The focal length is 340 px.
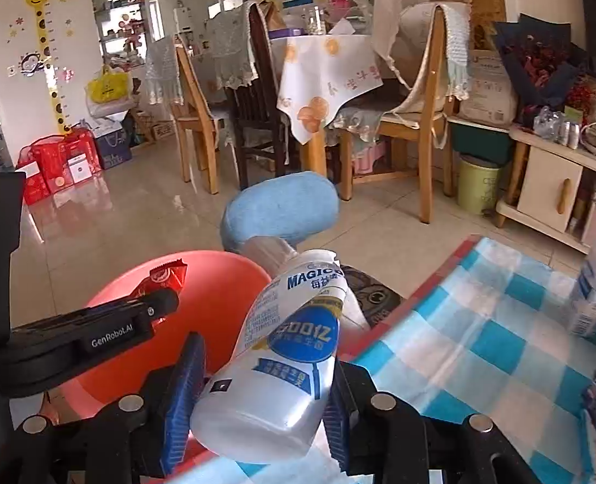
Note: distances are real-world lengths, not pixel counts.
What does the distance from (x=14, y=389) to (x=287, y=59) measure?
1.250 m

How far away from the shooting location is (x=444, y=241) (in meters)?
1.248

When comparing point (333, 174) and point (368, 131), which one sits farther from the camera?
point (333, 174)

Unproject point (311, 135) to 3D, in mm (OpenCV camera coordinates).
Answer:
(61, -420, 1270)

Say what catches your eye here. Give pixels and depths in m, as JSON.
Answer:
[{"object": "bottle", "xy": [284, 351], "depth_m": 0.090}]

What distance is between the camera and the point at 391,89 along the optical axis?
1.300 metres

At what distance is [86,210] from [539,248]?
2.479m

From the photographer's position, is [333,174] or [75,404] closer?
[75,404]

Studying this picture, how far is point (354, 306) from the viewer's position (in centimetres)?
35.0

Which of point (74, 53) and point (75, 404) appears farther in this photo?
point (74, 53)

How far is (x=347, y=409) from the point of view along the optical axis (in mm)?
77

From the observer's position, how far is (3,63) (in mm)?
1709

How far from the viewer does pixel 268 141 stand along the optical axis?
1647mm

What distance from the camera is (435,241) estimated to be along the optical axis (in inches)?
49.35

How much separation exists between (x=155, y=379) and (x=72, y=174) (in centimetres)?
292.5

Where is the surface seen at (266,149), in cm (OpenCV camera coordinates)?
(-15.7, -47.6, 167.2)

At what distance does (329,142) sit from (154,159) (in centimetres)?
170.9

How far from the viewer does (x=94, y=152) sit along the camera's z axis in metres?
2.427
